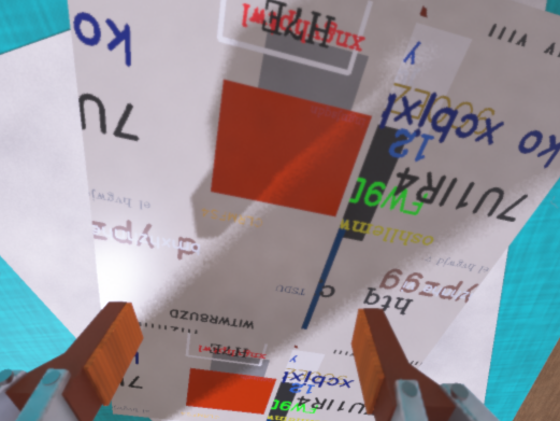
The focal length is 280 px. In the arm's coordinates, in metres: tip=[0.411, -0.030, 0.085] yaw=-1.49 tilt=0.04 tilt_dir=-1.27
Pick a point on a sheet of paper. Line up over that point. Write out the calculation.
Sheet of paper: at (311, 169)
Spot straight below the gripper: (251, 271)
Error right in the picture: about 0.029 m
Error up in the picture: about 0.058 m
Picture right, in the arm's axes = (cos(yaw), sin(yaw)) = (cos(-1.49), sin(-1.49)) = (0.081, -0.997)
Picture up, in the arm's axes = (-sin(yaw), cos(yaw)) = (0.997, 0.081)
Move = error right * picture right + error up * picture up = 0.029 * (0.081, -0.997) + 0.058 * (0.997, 0.081) = (0.060, -0.024) m
Target = tip + move = (0.411, -0.030) + (0.060, -0.024) = (0.471, -0.054) m
Length of the move = sqrt(0.060^2 + (-0.024)^2) = 0.065 m
Lined up before moving (within 0.02 m)? 0.065 >= 0.02, so no
